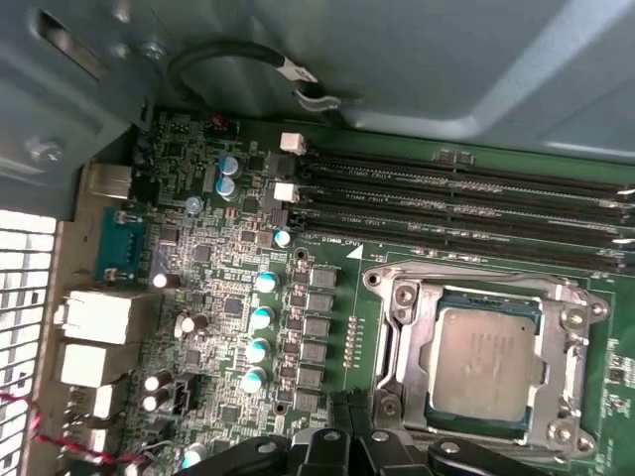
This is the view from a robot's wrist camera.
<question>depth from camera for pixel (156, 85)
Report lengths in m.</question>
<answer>0.137 metres</answer>
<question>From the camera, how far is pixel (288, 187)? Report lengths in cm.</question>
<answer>15.3 centimetres</answer>
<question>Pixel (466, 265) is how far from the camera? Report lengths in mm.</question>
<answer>168 millimetres</answer>
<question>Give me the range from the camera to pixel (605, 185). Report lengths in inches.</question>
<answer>6.4 inches</answer>
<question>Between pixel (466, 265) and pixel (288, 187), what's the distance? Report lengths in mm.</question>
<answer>83 millimetres</answer>
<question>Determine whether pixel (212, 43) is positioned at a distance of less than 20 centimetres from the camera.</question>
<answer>yes</answer>
